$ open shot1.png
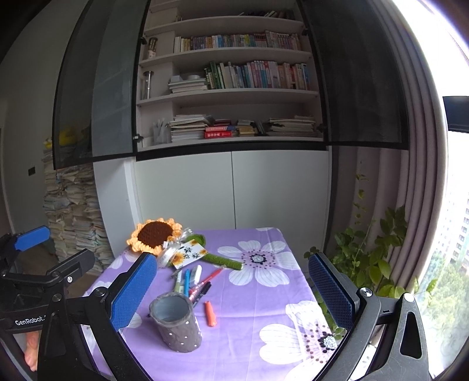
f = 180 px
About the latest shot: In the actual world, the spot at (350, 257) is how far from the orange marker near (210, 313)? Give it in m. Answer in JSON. {"result_m": 0.501}
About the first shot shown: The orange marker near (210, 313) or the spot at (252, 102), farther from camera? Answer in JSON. {"result": "spot at (252, 102)"}
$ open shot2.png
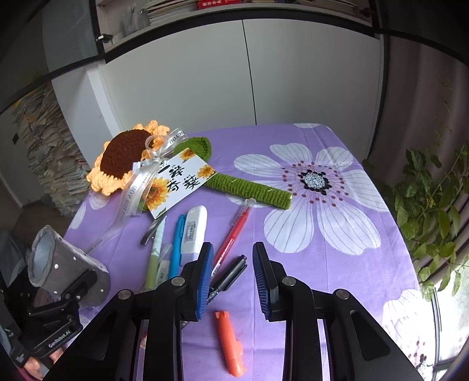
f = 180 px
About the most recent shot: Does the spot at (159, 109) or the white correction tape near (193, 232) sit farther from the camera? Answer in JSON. {"result": "spot at (159, 109)"}
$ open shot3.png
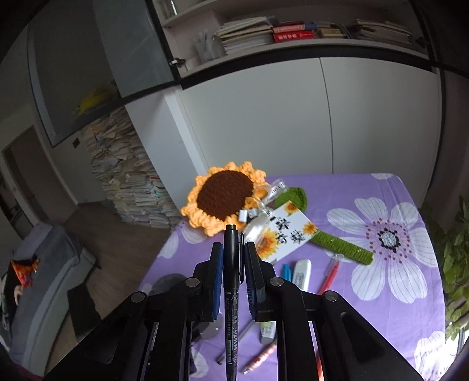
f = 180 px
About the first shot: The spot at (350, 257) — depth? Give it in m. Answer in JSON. {"result_m": 0.515}
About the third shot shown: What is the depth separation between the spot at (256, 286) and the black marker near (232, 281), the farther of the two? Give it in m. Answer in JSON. {"result_m": 0.034}
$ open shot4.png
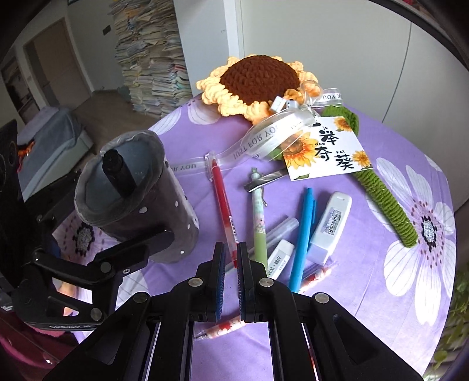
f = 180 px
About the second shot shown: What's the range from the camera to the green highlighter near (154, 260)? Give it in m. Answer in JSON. {"result_m": 0.181}
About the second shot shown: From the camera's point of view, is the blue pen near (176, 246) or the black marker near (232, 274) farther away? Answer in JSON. {"result": "blue pen"}
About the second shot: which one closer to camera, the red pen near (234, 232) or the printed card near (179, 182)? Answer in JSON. {"result": "red pen"}
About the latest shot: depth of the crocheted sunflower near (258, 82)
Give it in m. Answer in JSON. {"result_m": 0.218}
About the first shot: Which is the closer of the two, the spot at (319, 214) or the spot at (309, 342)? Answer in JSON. {"result": "spot at (309, 342)"}
